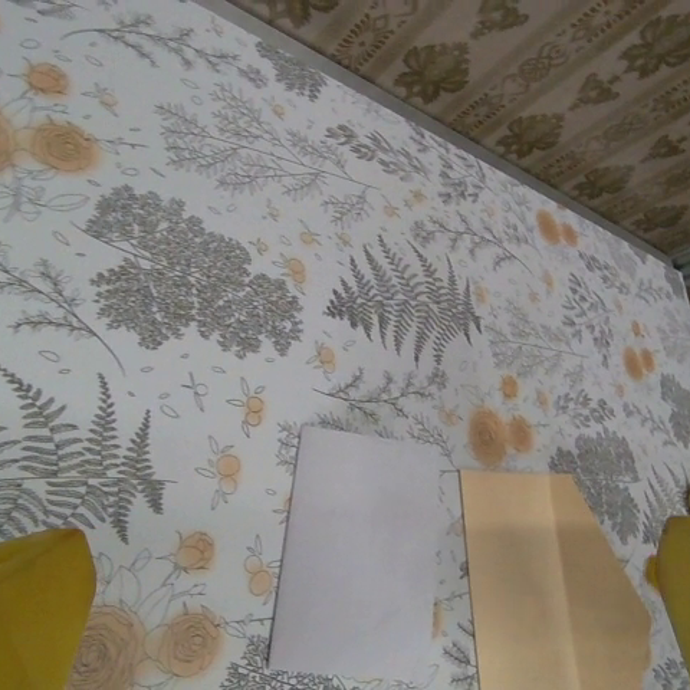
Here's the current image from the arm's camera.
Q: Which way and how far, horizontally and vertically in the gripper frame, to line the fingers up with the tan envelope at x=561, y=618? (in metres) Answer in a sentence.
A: The in-plane displacement from the gripper axis to the tan envelope at x=561, y=618 amounts to 0.149 metres to the right and 0.296 metres down.
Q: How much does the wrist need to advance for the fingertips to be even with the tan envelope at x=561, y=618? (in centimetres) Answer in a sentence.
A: The forward distance from the fingertips along the gripper's pointing direction to the tan envelope at x=561, y=618 is 21.9 centimetres.
